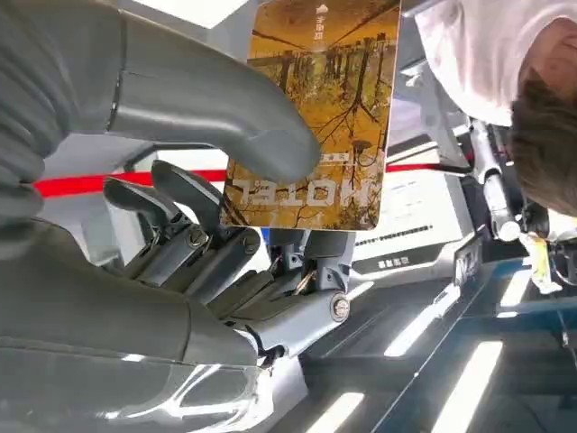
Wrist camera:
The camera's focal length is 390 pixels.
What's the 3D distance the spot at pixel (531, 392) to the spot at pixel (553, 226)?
1.68 metres

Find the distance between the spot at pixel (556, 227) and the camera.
1.54 metres

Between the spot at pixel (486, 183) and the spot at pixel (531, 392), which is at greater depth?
the spot at pixel (531, 392)

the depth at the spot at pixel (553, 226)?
1.55 metres

